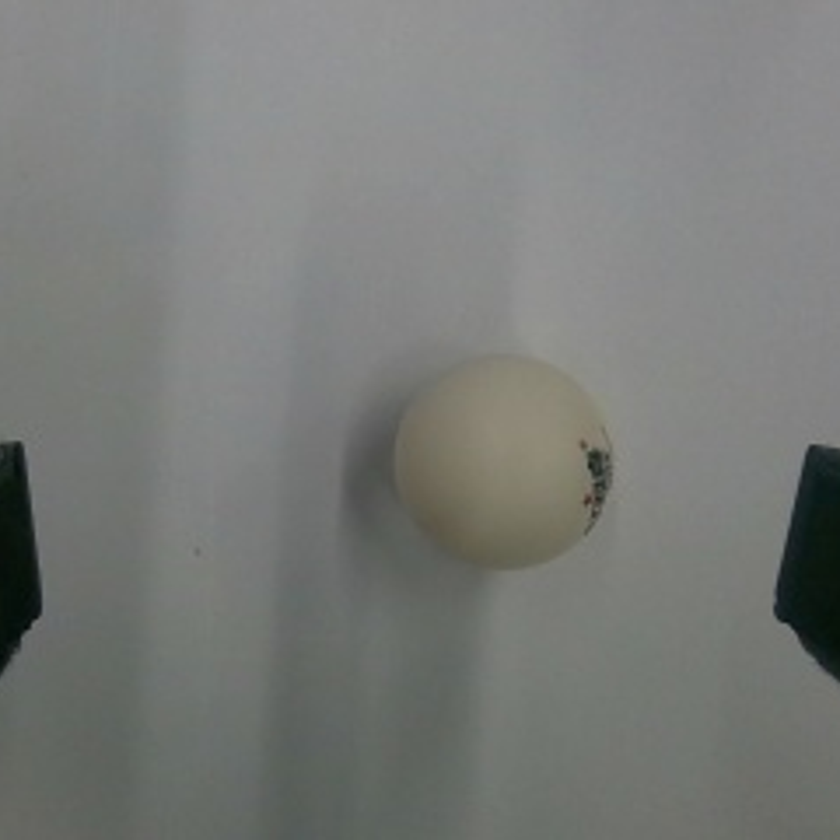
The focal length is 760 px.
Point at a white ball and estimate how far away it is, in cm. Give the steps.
Location: (502, 435)
Opposite edges: (397, 462), (610, 462)
Size in pixels = 610 - 397 = 213 px
Physical size ≈ 3.7 cm
Distance = focal length · physical size / size in pixels = 760 · 3.7 / 213 = 13.2 cm
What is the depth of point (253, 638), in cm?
17.0
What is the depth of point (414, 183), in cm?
16.6
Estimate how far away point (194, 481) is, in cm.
17.0
